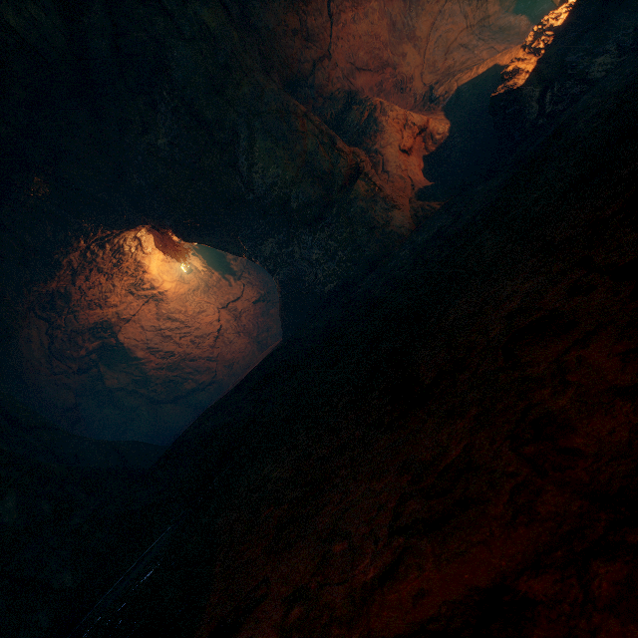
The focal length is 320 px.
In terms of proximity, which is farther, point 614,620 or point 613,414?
point 613,414

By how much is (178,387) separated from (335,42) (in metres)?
10.8

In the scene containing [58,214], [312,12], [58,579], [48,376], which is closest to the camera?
[58,579]

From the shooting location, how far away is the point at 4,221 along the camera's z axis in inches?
220

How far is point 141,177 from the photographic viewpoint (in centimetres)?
615

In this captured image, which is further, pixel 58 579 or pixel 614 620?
pixel 58 579

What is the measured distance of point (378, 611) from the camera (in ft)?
1.79

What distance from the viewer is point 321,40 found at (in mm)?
6125

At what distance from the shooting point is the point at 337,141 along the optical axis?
212 inches

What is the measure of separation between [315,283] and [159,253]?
21.7 feet

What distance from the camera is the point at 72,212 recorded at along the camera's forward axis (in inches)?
262

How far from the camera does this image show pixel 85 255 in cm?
759

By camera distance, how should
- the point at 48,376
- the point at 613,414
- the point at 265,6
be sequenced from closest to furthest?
1. the point at 613,414
2. the point at 265,6
3. the point at 48,376

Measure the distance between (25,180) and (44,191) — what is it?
566 millimetres

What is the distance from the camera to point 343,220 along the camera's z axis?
5.27 metres

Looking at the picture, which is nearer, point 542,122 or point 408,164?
point 542,122

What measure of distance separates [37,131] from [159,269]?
674 centimetres

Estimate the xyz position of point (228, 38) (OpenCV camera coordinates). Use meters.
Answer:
(-1.29, -4.01, 4.56)

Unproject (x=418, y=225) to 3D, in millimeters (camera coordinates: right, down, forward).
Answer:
(1581, -1486, 5086)

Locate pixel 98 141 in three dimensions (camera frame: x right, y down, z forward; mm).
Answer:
(-3669, -2957, 5301)

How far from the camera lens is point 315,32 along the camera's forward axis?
19.6 ft

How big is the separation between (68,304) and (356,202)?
7615 mm

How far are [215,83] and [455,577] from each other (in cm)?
599
